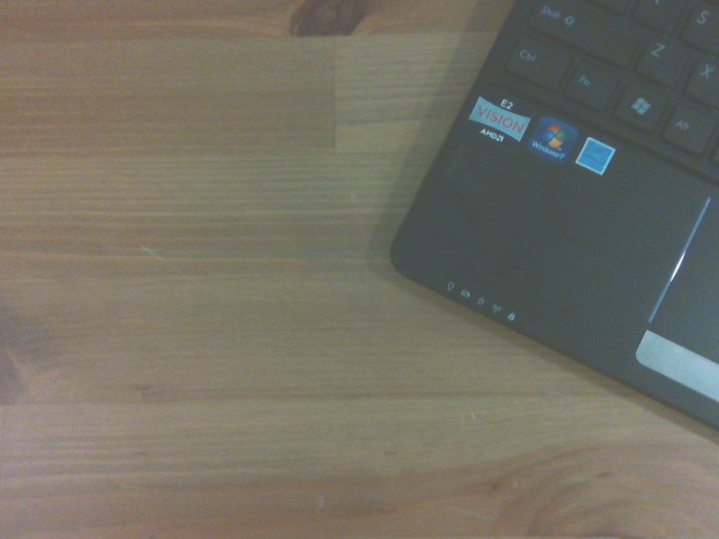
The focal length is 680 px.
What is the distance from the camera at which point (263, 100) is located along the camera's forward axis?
0.342 meters

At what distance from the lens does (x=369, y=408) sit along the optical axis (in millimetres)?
307

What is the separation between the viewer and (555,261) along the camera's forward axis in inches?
11.85

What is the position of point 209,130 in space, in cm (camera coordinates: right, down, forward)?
(-7.3, -7.3, 34.0)

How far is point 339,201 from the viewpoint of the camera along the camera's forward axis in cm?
32.8

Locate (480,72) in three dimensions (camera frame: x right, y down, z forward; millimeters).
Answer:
(57, -95, 317)

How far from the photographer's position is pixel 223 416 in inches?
12.24

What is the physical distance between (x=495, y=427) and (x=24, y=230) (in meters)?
0.243

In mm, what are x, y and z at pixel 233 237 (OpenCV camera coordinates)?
(-59, -19, 327)

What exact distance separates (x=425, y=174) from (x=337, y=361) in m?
0.099

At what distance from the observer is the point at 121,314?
32.3cm

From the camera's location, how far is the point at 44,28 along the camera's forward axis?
0.357 meters

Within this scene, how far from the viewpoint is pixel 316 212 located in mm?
327

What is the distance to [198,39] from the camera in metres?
0.351

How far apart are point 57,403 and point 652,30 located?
0.319 metres

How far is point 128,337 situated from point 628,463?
23.2 cm

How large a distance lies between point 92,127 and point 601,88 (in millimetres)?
245

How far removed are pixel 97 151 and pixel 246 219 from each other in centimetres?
8.5
